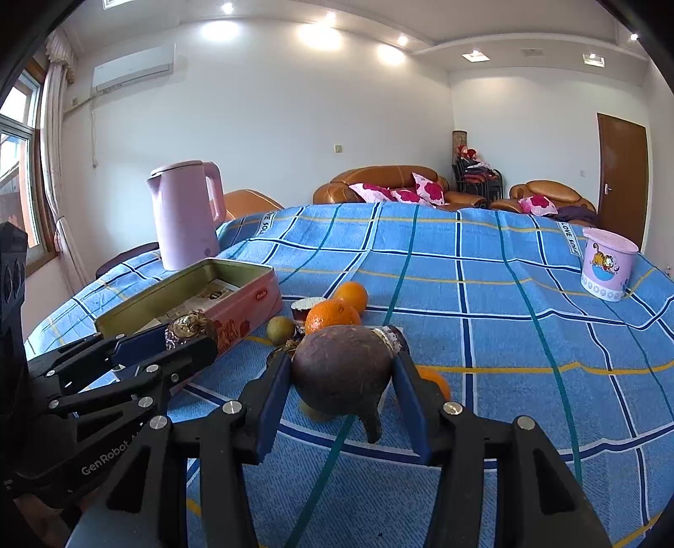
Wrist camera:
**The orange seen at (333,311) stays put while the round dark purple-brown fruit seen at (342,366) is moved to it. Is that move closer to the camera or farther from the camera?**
farther

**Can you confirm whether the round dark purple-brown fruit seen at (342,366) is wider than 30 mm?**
yes

